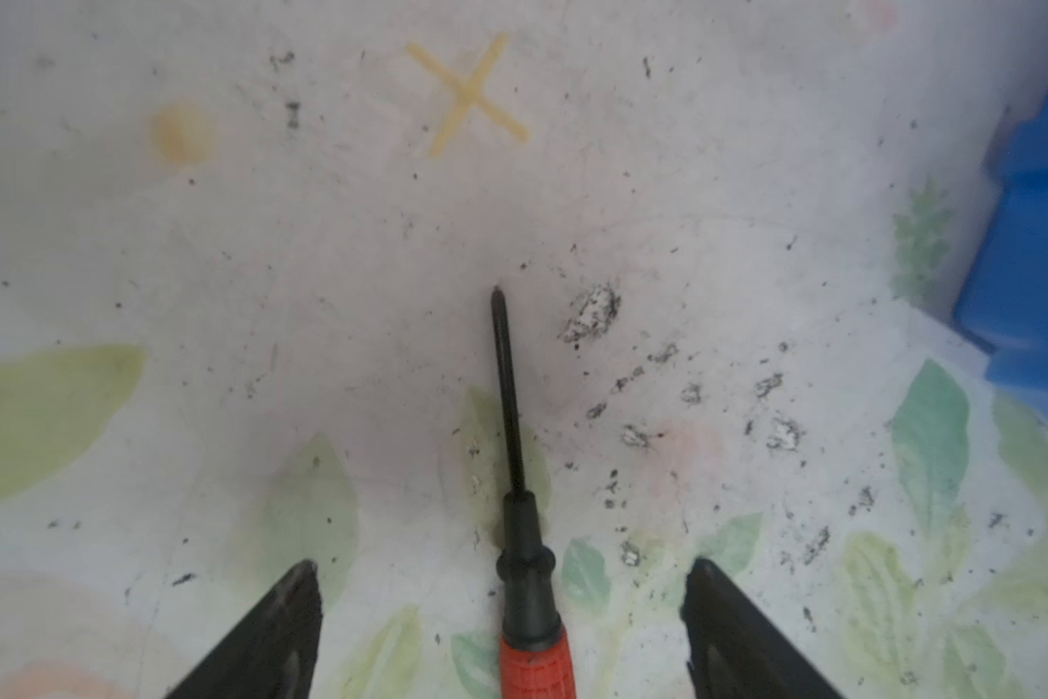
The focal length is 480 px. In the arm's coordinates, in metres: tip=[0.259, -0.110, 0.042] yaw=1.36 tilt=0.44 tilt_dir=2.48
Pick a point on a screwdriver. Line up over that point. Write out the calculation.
Screwdriver: pixel (534, 653)
Going straight down, the gripper lands at: (479, 519)
Offset right in the image ≈ 0.012 m
Offset up in the image ≈ -0.027 m
Image right, in the arm's axes = (cos(yaw), sin(yaw)) = (cos(1.36), sin(1.36)) = (0.209, 0.978)
Image up, in the arm's axes = (-sin(yaw), cos(yaw)) = (-0.978, 0.209)
Move = offset right · image right + offset up · image up = 0.012 · (0.209, 0.978) + (-0.027) · (-0.978, 0.209) = (0.029, 0.006) m
Goal = tip + move = (0.259, -0.110) + (0.029, 0.006) = (0.288, -0.104) m
Distance to move = √(0.029² + 0.006²) = 0.030 m
Lined up already (within 0.02 m)? 0.030 ≥ 0.02, so no
